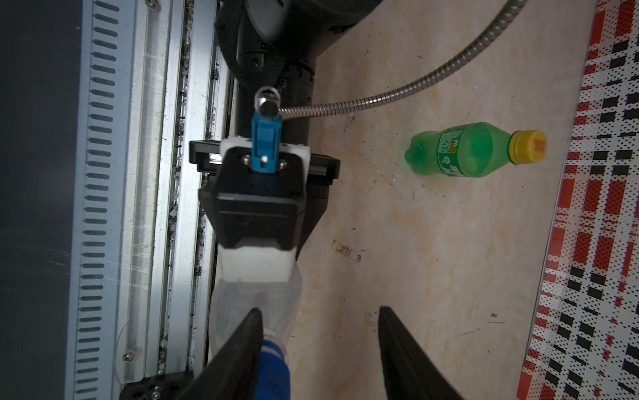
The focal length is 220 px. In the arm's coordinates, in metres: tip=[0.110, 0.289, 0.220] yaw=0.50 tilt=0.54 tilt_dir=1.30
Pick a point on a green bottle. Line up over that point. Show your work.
Green bottle: at (467, 150)
Going straight down, the gripper lands at: (260, 223)
Gap right in the picture ≈ 0.219 m
Gap up in the picture ≈ 0.086 m
Picture right, in the arm's axes = (cos(yaw), sin(yaw)) = (cos(0.50), sin(0.50)) = (0.878, 0.479)
Picture up, in the arm's axes = (-sin(yaw), cos(yaw)) = (-0.479, 0.878)
Move = gap right × picture right + gap up × picture up = 0.219 × (0.878, 0.479) + 0.086 × (-0.479, 0.878) = (0.151, 0.180) m
Target = tip + move = (0.110, 0.289) + (0.151, 0.180) = (0.261, 0.469) m
Distance to move = √(0.151² + 0.180²) = 0.235 m
Already lined up (within 0.02 m)? 0.235 ≥ 0.02, so no
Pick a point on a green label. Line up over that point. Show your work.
Green label: at (449, 139)
Going straight down, the gripper lands at: (260, 223)
Gap right in the picture ≈ 0.218 m
Gap up in the picture ≈ 0.102 m
Picture right, in the arm's axes = (cos(yaw), sin(yaw)) = (cos(0.50), sin(0.50)) = (0.878, 0.479)
Picture up, in the arm's axes = (-sin(yaw), cos(yaw)) = (-0.479, 0.878)
Move = gap right × picture right + gap up × picture up = 0.218 × (0.878, 0.479) + 0.102 × (-0.479, 0.878) = (0.143, 0.194) m
Target = tip + move = (0.110, 0.289) + (0.143, 0.194) = (0.253, 0.483) m
Distance to move = √(0.143² + 0.194²) = 0.241 m
Already lined up (within 0.02 m)? 0.241 ≥ 0.02, so no
